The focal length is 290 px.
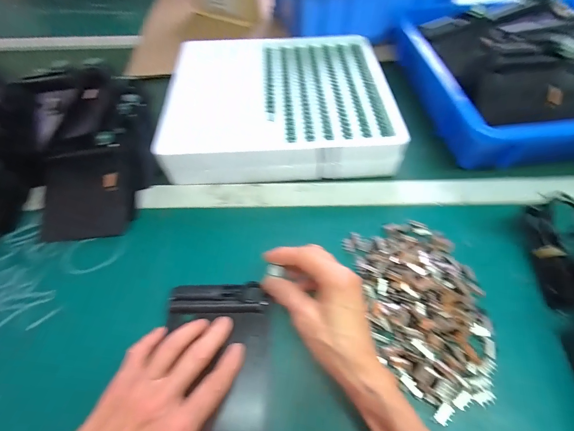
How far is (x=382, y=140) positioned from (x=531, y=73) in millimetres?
200

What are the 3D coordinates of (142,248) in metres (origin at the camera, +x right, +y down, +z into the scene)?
(-0.182, 0.042, 0.363)

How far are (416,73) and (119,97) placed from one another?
1.512 feet

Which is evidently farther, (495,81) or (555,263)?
(495,81)

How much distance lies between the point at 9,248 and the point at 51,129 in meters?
0.15

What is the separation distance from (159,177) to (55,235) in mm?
140

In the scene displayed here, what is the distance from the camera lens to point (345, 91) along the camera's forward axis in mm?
440

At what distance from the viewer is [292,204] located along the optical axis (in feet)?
1.25

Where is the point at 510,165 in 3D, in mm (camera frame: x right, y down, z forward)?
(310, -69, 398)

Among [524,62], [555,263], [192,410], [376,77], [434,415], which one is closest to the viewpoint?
[192,410]

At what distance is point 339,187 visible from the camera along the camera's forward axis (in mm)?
385

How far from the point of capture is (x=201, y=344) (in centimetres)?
25.6

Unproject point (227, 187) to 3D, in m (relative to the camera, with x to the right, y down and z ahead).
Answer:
(-0.082, -0.038, 0.396)

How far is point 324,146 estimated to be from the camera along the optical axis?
360 millimetres

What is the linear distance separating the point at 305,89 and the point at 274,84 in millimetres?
50

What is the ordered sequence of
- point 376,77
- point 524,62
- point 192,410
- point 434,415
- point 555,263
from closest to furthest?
point 192,410, point 434,415, point 555,263, point 524,62, point 376,77

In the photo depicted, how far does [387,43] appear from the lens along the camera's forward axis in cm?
61.0

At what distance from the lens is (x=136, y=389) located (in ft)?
0.72

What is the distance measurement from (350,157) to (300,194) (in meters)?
0.08

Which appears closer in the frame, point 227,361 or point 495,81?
point 227,361

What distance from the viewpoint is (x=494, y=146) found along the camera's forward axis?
0.37 m

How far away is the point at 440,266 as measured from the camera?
0.31 m

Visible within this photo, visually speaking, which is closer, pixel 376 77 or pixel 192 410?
pixel 192 410
